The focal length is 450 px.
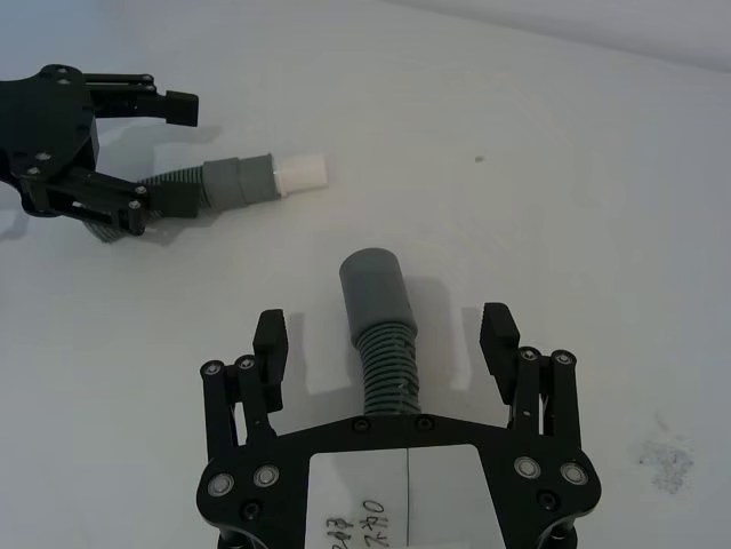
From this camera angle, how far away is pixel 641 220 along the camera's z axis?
0.209 metres

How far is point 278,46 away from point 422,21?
0.107m

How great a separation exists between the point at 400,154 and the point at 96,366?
0.181m

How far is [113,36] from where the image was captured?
0.353 metres

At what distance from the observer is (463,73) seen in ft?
0.932

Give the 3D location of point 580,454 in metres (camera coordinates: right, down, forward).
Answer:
(0.053, 0.044, 0.110)

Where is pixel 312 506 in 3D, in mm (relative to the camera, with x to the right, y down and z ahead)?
(-12, 51, 99)

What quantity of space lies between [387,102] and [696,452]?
0.754ft

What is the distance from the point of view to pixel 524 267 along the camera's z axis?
7.90 inches

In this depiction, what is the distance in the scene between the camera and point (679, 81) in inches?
10.30

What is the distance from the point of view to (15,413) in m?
0.186

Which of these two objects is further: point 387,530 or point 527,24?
point 527,24

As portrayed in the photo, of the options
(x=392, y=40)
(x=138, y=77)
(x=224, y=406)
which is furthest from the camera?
(x=392, y=40)

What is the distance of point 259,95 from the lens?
291 mm

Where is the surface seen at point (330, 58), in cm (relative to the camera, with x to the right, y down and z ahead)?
(-2.6, -14.8, 30.7)

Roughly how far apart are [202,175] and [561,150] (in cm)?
18.7

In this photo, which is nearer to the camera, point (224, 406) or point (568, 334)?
point (224, 406)

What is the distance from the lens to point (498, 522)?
3.73 inches

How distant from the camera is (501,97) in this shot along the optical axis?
0.875ft

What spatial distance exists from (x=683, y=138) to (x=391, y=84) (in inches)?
6.61

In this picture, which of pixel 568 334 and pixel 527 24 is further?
pixel 527 24

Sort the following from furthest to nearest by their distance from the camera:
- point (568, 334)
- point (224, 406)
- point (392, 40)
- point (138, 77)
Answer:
point (392, 40), point (138, 77), point (568, 334), point (224, 406)

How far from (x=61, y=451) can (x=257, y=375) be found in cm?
9.8
